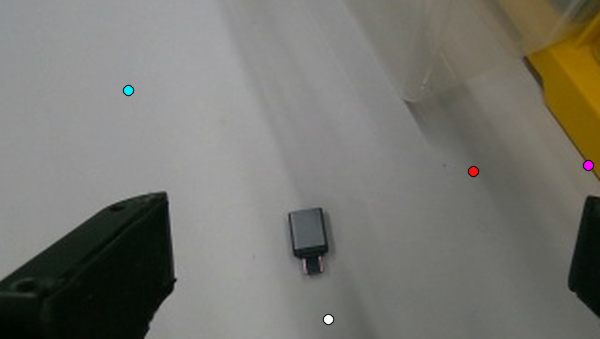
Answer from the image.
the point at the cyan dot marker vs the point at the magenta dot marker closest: the point at the magenta dot marker
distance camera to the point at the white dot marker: 16 cm
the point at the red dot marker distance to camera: 18 cm
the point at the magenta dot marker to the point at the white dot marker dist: 13 cm
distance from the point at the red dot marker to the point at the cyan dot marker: 17 cm
